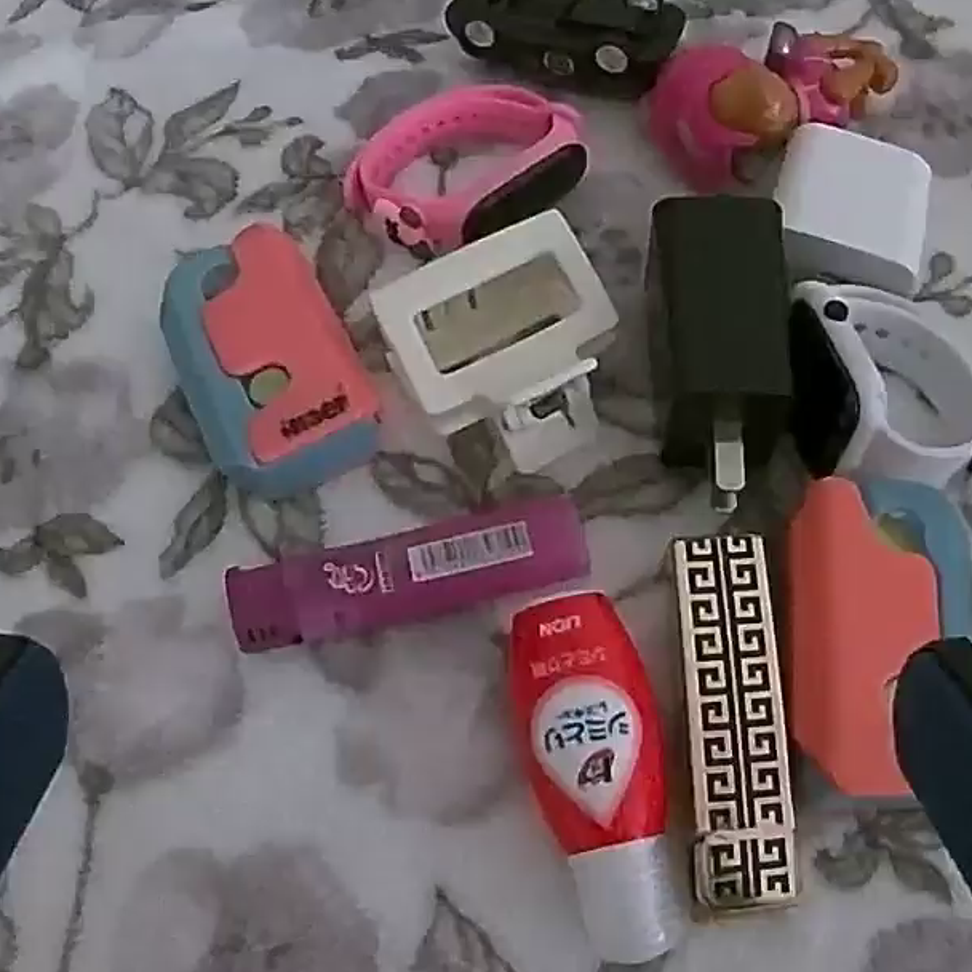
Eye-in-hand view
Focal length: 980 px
Q: A bar sliding in from the left side of the image would reach which one last, the black charger or the purple lighter?
A: The black charger
Q: After a 180-degree roll of the camera about its lens axis, is the black charger pictured to the right or left of the purple lighter?
A: Left
Q: Suppose a depth sensor's output is colored so far things are bright and near things are dark. Which of the red tube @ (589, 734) or the black toy car shows up darker?
A: The red tube
Q: Would the red tube need a longer hook than the black toy car to pull it in to the camera?
A: No
Q: If the picture loses rows of pixels from its bottom, does the red tube outlast the black toy car?
A: No
